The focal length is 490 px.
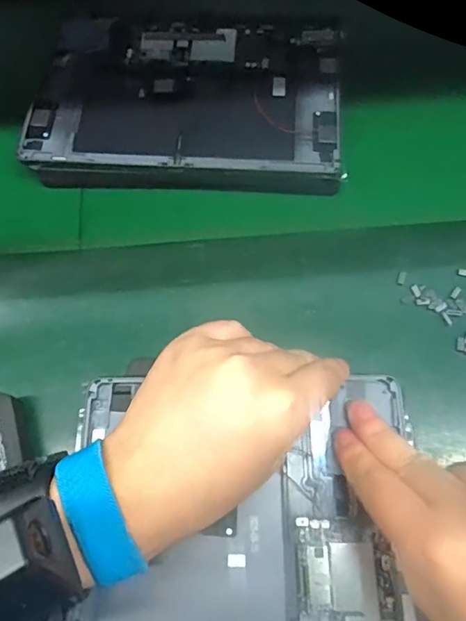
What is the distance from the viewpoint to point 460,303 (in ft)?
1.157

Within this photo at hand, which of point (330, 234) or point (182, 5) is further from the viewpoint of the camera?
point (182, 5)

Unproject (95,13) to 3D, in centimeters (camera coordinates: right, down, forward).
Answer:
(-12.4, -26.9, 44.2)

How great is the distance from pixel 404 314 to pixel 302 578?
0.194 metres

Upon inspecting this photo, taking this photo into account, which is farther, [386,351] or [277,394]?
[386,351]

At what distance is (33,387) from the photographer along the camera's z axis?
337 millimetres

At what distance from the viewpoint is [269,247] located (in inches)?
14.57

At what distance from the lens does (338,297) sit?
0.355m

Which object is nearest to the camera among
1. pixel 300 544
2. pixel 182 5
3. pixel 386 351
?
pixel 300 544

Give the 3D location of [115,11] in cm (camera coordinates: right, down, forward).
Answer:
(-10.7, -27.4, 44.7)

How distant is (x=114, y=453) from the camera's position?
20.2cm

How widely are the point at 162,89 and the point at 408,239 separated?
239mm

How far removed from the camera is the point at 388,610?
0.749ft

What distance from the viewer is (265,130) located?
39.6cm

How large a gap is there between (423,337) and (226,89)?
0.260 metres

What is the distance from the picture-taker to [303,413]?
19.0cm

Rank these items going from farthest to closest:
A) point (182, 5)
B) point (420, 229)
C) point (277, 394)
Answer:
1. point (182, 5)
2. point (420, 229)
3. point (277, 394)

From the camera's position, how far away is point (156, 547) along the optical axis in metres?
0.200

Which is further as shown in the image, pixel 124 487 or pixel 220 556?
pixel 220 556

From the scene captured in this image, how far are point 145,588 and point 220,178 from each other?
282 millimetres

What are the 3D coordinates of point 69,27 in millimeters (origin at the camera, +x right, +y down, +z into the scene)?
(-146, -254, 439)

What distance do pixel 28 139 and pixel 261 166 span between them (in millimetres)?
191

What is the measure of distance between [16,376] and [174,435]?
19.2cm
